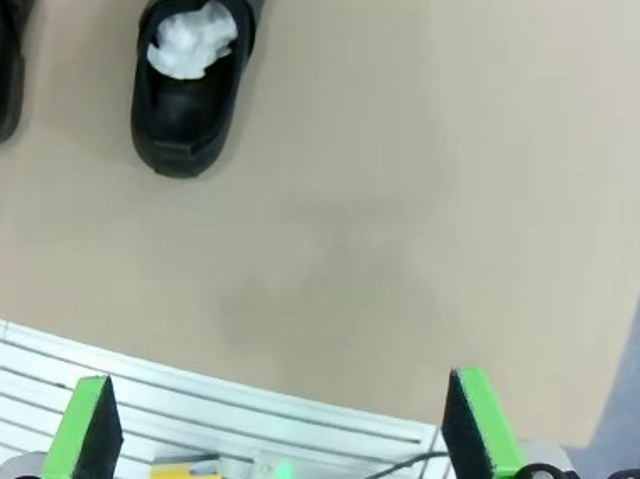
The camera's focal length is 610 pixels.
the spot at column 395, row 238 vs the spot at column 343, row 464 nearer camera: The spot at column 395, row 238.
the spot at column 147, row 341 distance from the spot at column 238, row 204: 133 mm.
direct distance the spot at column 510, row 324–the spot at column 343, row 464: 257 mm.
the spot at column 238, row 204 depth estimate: 480 mm.
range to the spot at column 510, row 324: 529 mm.
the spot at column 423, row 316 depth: 514 mm.
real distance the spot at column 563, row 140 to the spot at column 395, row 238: 182 mm.
